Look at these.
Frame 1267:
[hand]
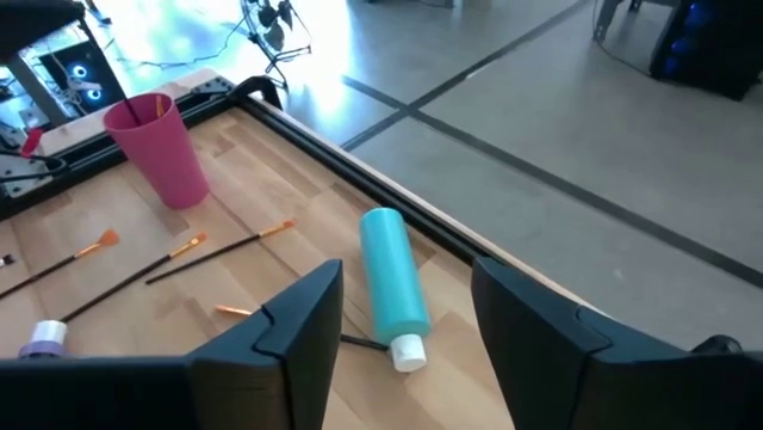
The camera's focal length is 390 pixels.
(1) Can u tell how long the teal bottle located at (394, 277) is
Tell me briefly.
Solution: Best guess, 0.163m.
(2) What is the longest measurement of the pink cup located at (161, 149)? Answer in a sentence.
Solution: I make the pink cup located at (161, 149) about 0.141m.
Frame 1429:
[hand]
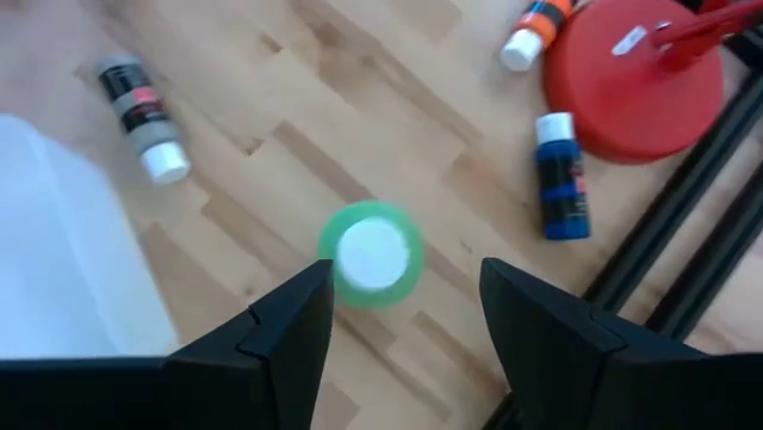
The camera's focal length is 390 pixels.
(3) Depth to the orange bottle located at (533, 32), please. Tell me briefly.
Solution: 0.309m or so.
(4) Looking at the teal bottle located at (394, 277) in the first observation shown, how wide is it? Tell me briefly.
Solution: Around 0.050m, I'd say.
